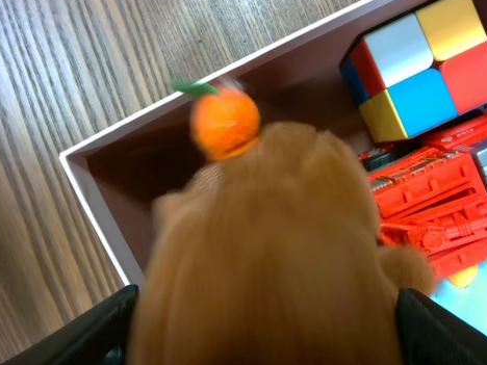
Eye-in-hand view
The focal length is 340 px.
For this frame, decide whether the end effector is aligned with the coloured block located at column 449, row 20 to within 0.05 m. Answer yes or no.
no

From the tips of the fingers, how far forward along the approach axis is the coloured block located at column 449, row 20? Answer in m.
Around 0.093 m forward.

Looking through the gripper camera, what's the vertical distance between the gripper's aim line and the plush? Answer in m.
That's 0.013 m up, gripper frame.

